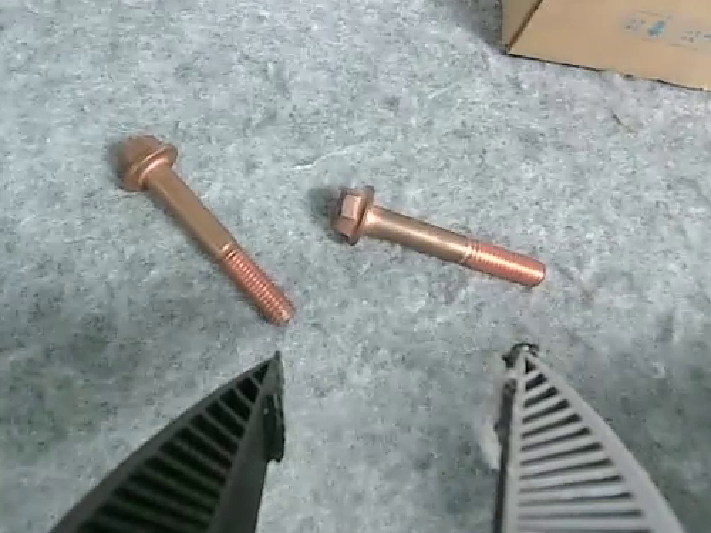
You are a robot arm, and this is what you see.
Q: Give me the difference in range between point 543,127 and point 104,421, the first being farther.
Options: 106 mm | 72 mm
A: 72 mm
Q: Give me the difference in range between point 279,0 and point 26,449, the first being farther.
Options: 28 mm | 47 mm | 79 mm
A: 79 mm
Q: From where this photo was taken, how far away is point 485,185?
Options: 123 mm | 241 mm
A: 241 mm
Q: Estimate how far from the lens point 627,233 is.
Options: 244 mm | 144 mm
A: 244 mm
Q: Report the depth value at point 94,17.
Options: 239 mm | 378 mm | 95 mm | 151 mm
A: 239 mm
